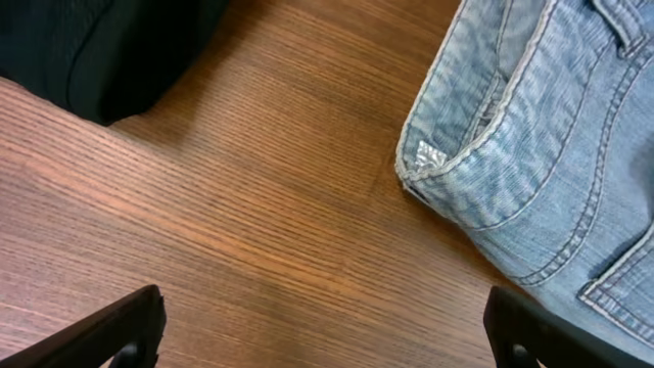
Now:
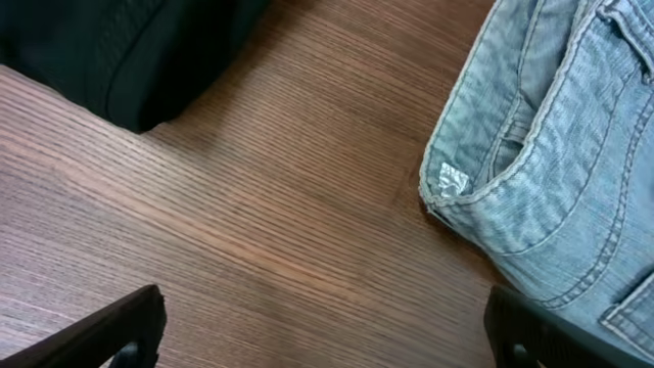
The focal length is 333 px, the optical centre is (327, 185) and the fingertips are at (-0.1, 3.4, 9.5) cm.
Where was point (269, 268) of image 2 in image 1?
[246, 259]
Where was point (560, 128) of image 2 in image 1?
[531, 97]
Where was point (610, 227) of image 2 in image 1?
[585, 201]
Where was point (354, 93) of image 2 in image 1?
[328, 82]
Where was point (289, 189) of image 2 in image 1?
[265, 180]
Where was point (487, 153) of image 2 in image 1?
[466, 133]
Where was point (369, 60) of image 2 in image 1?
[343, 48]
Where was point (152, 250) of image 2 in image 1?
[128, 245]
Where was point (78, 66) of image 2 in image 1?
[36, 57]
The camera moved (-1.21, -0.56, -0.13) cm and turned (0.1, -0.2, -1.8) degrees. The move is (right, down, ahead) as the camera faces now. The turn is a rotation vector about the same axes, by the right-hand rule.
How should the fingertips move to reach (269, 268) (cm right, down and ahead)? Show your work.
Same point in image 1: (246, 259)
Lens distortion: small
Without the rotation = (246, 259) rotated by (-0.1, 0.2, 1.8) degrees = (245, 257)
Parallax in x = 245 − 269 = -24 px
Pixels from centre = 245 − 327 = -82 px
Depth = (focal length × move right − pixels from centre × move ahead) / parallax = (333 × (-1.21) − (-82) × (-0.13)) / (-24) = (-402.93 − 10.66) / (-24) = -413.59 / (-24) = 17.2 cm
Right of the camera = (x − centre x) × depth / focal length = (269 − 327) × 17.2 / 333 = -3.0 cm
Down from the camera = (y − centre y) × depth / focal length = (268 − 185) × 17.2 / 333 = 4.3 cm
From the fingertips = (right, down, depth) − fingertips = (-3.0, 4.3, 17.2) − (-0.1, 3.4, 9.5) = (-2.9, 0.9, 7.7) cm
Is that point where the fingertips would close? no
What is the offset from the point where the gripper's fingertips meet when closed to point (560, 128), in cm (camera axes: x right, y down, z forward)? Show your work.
Same point in image 1: (531, 97)
Lens distortion: small
Without the rotation = (531, 97) rotated by (-0.1, 0.2, 1.8) degrees = (535, 104)
Parallax in x = 535 − 560 = -25 px
Pixels from centre = 535 − 327 = 208 px
Depth = (focal length × move right − pixels from centre × move ahead) / parallax = (333 × (-1.21) − 208 × (-0.13)) / (-25) = (-402.93 − (-27.04)) / (-25) = -375.89 / (-25) = 15.0 cm
Right of the camera = (x − centre x) × depth / focal length = (560 − 327) × 15.0 / 333 = 10.5 cm
Down from the camera = (y − centre y) × depth / focal length = (128 − 185) × 15.0 / 333 = -2.6 cm
From the fingertips = (right, down, depth) − fingertips = (10.5, -2.6, 15.0) − (-0.1, 3.4, 9.5) = (10.6, -6.0, 5.5) cm
Is that point where the fingertips would close? no
